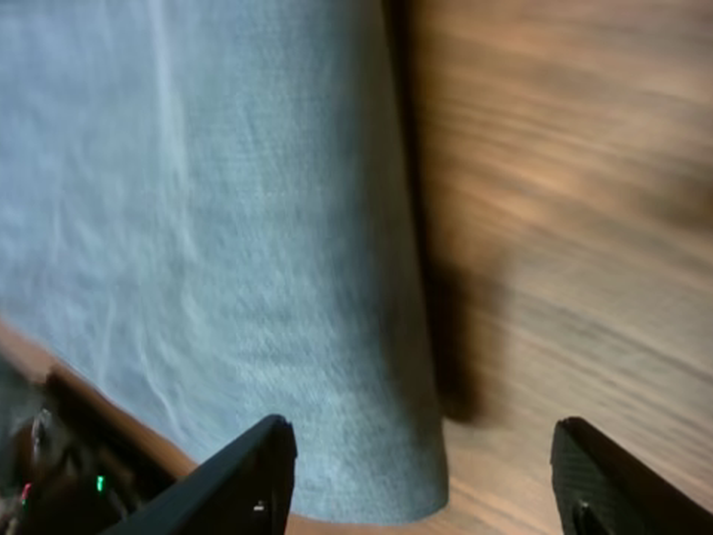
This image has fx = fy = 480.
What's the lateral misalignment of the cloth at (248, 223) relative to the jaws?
left by 5.5 centimetres
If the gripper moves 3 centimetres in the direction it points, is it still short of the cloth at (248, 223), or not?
yes
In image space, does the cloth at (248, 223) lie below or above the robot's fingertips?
above
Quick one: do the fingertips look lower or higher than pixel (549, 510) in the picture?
higher
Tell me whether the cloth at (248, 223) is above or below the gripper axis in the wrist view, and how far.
up by 2.0 centimetres
